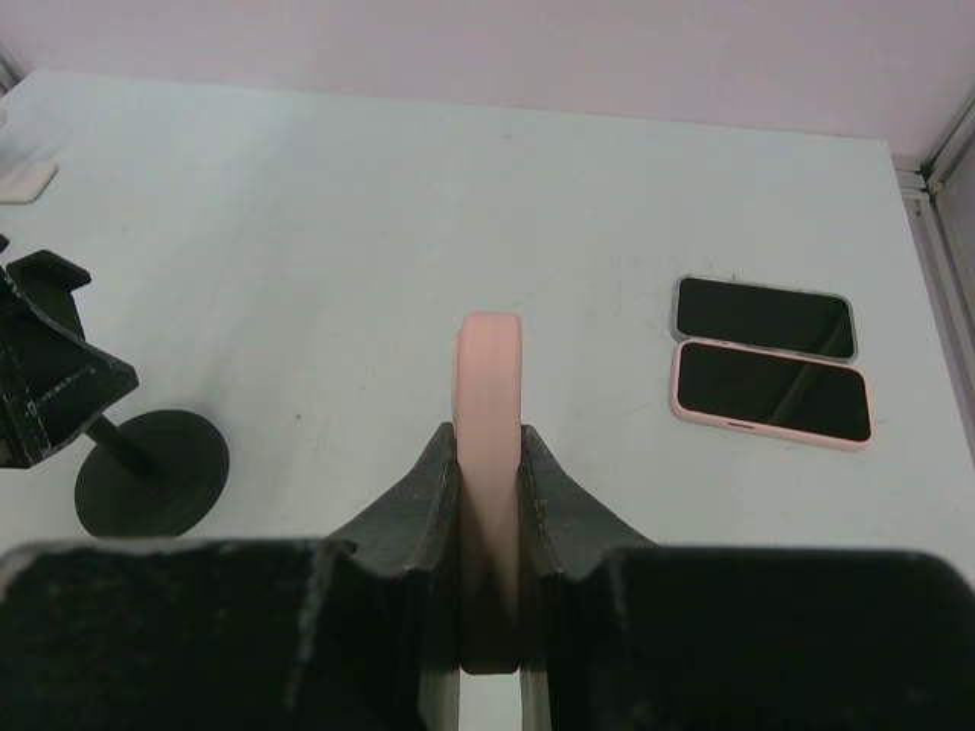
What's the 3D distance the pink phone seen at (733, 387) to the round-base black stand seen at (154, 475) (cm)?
Around 45.3 cm.
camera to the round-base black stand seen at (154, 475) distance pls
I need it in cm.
Around 44.6 cm.
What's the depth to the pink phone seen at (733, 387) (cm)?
Around 47.4 cm.
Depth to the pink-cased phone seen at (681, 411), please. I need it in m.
Around 0.466 m.
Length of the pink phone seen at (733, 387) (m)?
Around 0.151 m.
